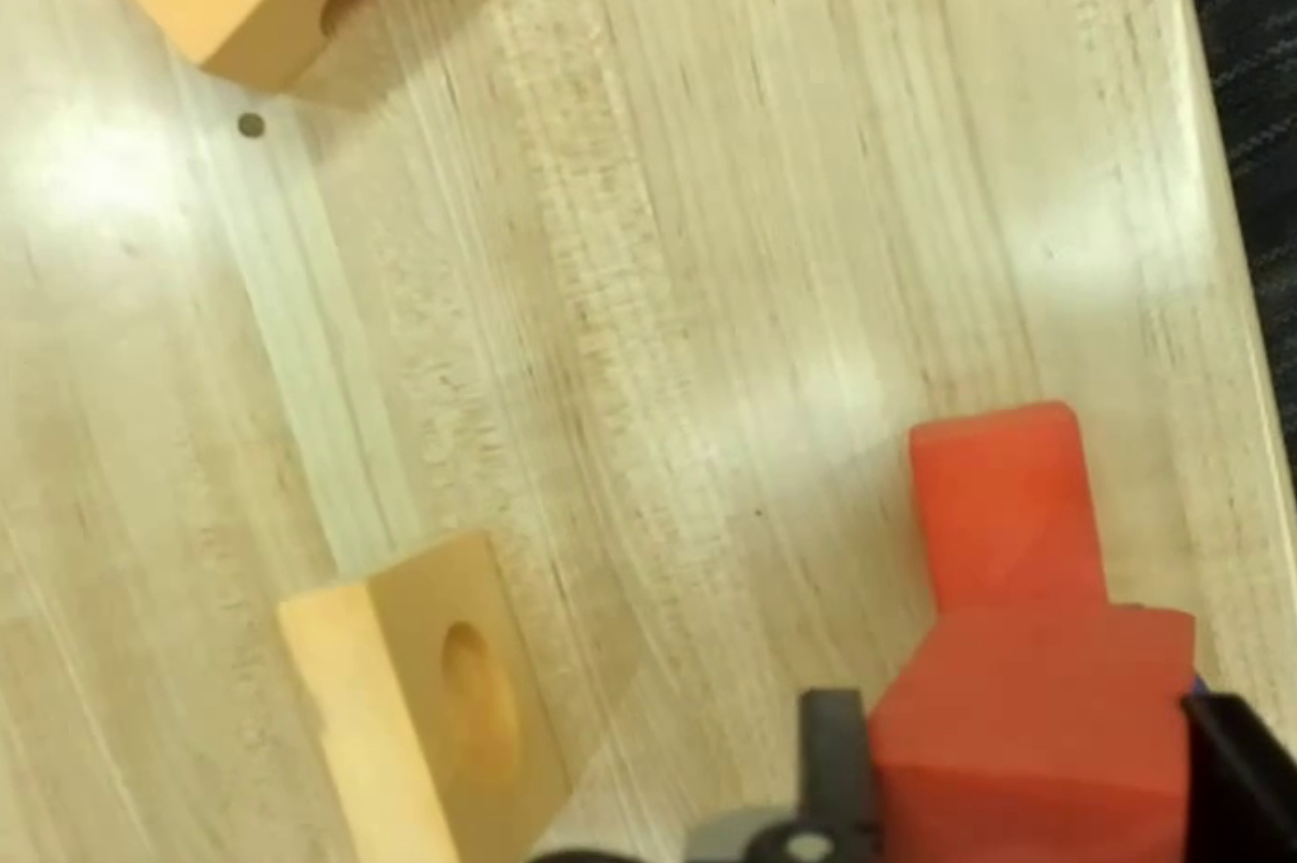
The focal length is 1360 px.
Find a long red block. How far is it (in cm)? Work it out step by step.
Pixel: (997, 462)
Opposite edges: (923, 528), (1091, 500)
Size in the image = sqrt((1091 - 923)^2 + (528 - 500)^2) = 170 px
True size: about 3.7 cm
Distance from the camera = focal length * true size / size in the image = 1360 * 3.7 / 170 = 29.6 cm
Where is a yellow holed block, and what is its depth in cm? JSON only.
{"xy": [404, 643], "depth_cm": 28.4}
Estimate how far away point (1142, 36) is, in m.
0.30
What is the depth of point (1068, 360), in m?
0.32
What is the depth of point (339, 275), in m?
0.34
